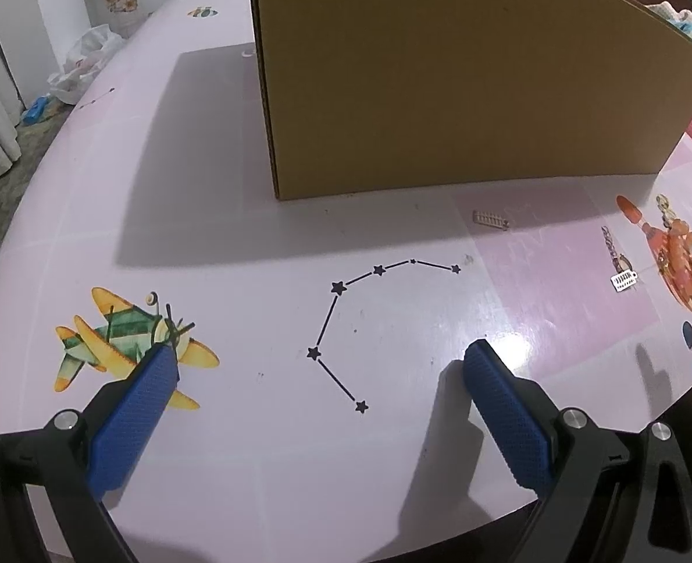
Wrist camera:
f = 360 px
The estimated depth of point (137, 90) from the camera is 0.210 metres.
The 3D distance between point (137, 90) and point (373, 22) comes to 0.216 metres.
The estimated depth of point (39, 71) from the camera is 0.909 metres.
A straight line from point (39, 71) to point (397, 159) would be 1.754 metres long.
